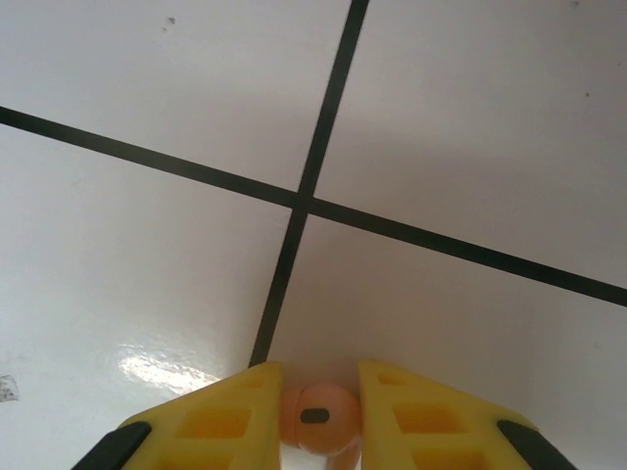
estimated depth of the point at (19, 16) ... 3.6 inches.
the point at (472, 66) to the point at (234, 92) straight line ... 2.1 inches.
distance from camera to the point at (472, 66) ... 3.4 inches.
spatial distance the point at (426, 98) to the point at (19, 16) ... 3.8 inches.
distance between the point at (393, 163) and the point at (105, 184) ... 2.7 inches.
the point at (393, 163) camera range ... 3.5 inches.
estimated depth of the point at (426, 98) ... 3.4 inches.
